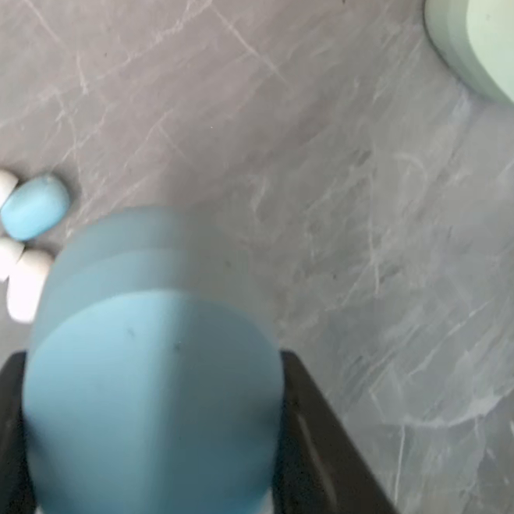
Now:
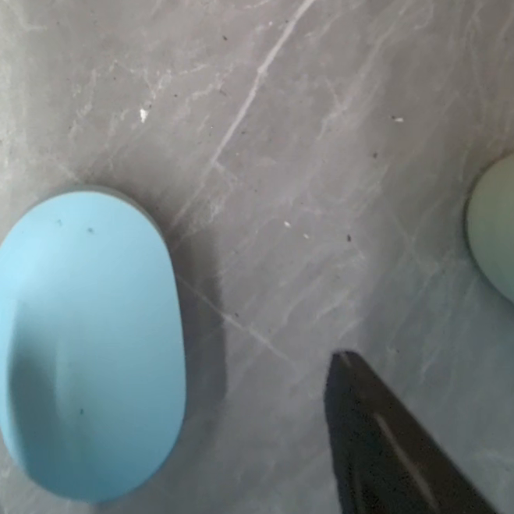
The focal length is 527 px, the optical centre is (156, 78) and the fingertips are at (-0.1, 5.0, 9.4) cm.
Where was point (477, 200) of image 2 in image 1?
out of view
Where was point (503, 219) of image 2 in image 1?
out of view
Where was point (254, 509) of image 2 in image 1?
[250, 179]
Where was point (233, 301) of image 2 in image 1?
[256, 37]
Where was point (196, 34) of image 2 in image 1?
out of view
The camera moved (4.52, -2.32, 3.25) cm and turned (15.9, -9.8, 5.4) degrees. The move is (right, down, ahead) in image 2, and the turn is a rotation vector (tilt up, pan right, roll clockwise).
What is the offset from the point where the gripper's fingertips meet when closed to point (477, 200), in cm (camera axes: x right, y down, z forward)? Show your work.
In image 1: out of view, so can't triangulate
Estimated depth ~ 13.6 cm
Right of the camera = (x - centre x) * depth / focal length = (477 - 156) * 13.6 / 527 = 8.3 cm
Down from the camera = (y - centre y) * depth / focal length = (200 - 78) * 13.6 / 527 = 3.1 cm
Offset = (right, down, depth) - fingertips = (8.3, 3.1, 13.6) - (-0.1, 5.0, 9.4) = (8.4, -1.9, 4.2) cm
Between the fingers? no
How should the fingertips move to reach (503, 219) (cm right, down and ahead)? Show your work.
In image 1: out of view, so can't triangulate
Estimated depth ~ 12.5 cm
Right of the camera ~ 8.3 cm
Down from the camera ~ 3.2 cm
Offset = (right, down, depth) - fingertips = (8.3, 3.2, 12.5) - (-0.1, 5.0, 9.4) = (8.4, -1.8, 3.1) cm
Between the fingers? no
